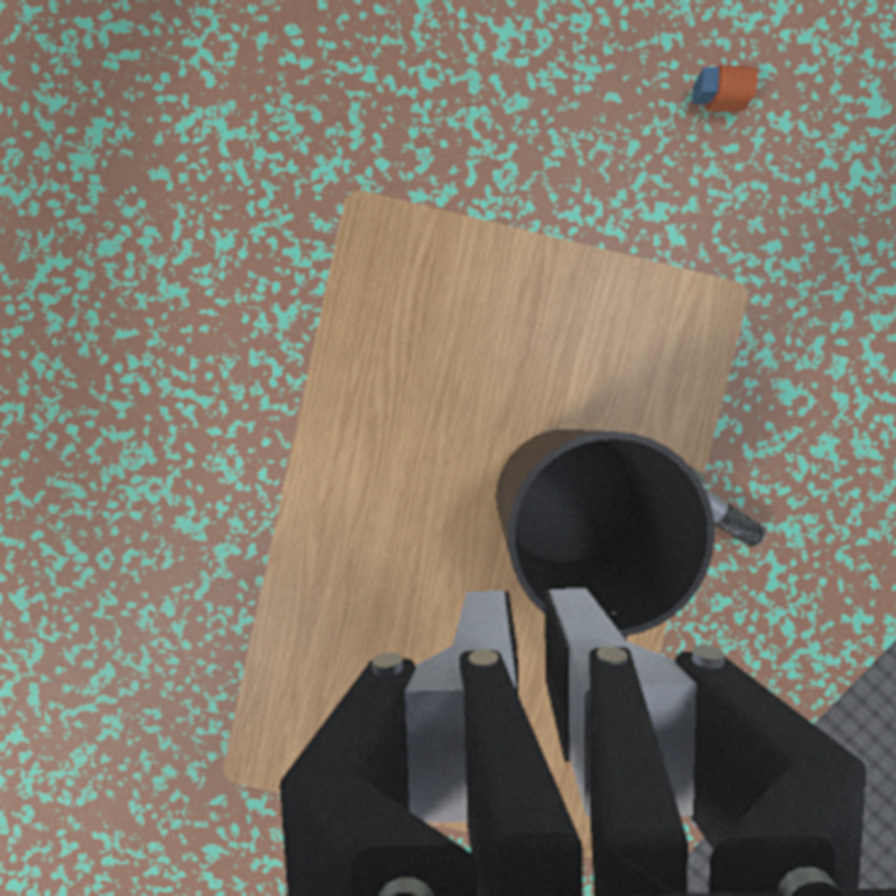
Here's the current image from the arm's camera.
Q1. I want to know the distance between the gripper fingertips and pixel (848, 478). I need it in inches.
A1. ~11.9 inches

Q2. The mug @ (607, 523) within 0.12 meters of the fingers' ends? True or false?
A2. False

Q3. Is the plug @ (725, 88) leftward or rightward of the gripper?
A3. Right

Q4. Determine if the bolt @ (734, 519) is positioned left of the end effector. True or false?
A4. False

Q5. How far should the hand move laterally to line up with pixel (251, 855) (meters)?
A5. Left 0.158 meters

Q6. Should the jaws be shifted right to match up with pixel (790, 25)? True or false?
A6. True

